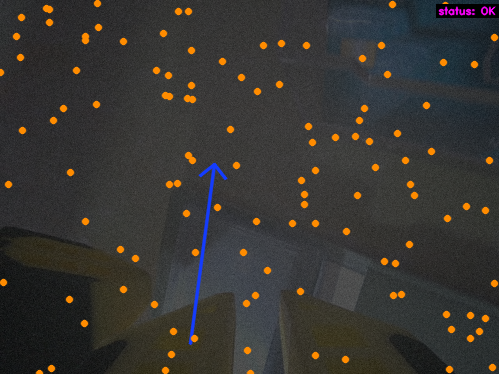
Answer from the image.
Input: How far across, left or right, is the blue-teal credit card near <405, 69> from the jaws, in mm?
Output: right by 44 mm
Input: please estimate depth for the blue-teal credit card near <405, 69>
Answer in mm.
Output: 90 mm
